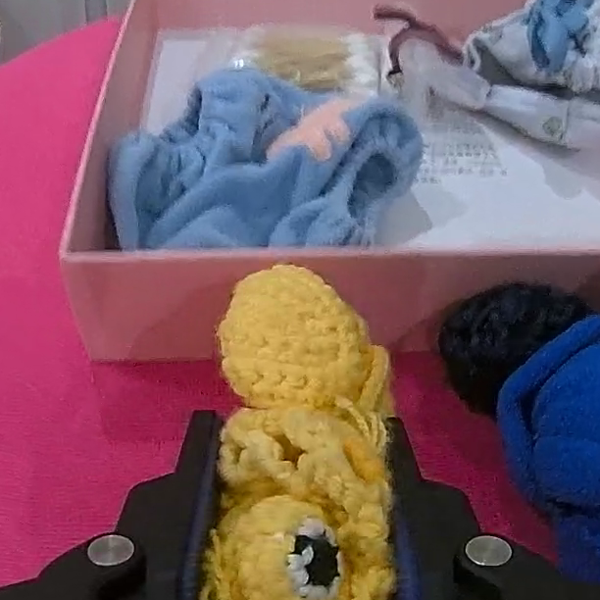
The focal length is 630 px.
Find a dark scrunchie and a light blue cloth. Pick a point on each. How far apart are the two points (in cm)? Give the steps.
Dark scrunchie: pixel (499, 327), depth ≈ 19.1 cm
Light blue cloth: pixel (194, 185), depth ≈ 24.0 cm
Gap across the image ≈ 11.7 cm
Depth gap = 24.0 - 19.1 = 4.9 cm
Straight-line distance = sqrt(gap across the image^2 + depth gap^2) = sqrt(11.7^2 + 4.9^2) = 12.7 cm
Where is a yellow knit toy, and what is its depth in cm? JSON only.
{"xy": [298, 562], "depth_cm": 8.1}
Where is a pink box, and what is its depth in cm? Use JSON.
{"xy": [151, 305], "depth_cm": 18.9}
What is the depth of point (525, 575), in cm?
7.1
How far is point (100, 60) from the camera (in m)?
0.34
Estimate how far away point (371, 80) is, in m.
0.30
